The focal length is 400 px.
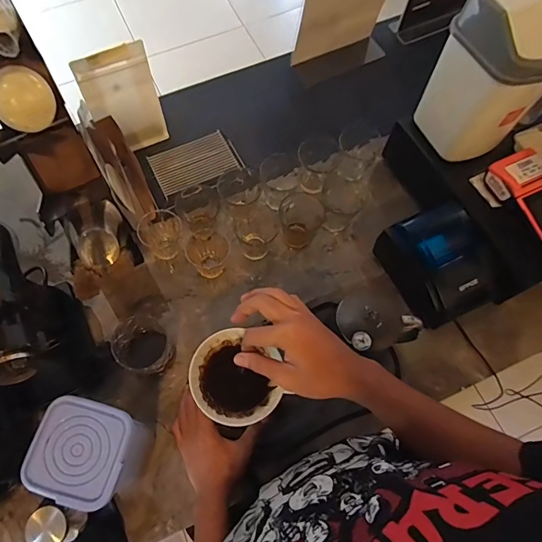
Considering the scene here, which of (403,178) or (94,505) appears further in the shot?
(403,178)

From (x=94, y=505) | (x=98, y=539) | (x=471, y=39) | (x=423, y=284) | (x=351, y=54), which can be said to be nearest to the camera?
(x=94, y=505)

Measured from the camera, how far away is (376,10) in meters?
0.919

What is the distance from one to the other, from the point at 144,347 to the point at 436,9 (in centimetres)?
96.4

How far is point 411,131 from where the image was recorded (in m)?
0.750

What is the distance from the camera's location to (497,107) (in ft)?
1.985

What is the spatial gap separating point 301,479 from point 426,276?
389 mm

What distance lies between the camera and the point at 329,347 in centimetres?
42.6

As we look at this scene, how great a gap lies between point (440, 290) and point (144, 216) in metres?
0.514

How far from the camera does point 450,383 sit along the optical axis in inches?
26.30

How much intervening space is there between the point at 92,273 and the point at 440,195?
23.63 inches

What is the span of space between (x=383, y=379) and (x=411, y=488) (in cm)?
15.2

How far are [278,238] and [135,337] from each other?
1.032ft

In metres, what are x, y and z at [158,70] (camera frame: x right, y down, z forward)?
(-0.681, -1.197, 2.437)

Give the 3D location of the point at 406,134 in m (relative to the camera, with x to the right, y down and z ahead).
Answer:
(0.238, -0.241, 0.756)

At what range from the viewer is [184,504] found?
0.564 metres

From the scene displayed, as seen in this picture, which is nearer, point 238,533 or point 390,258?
point 238,533

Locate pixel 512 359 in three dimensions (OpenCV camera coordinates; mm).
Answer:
(393, 147, 684)

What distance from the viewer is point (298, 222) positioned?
76.1cm

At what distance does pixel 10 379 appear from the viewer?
0.459 meters

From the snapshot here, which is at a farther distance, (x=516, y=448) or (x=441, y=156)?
(x=441, y=156)

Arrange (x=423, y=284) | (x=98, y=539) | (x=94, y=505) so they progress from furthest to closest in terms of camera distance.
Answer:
(x=423, y=284)
(x=98, y=539)
(x=94, y=505)

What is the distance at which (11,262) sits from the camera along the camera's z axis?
53.0 centimetres
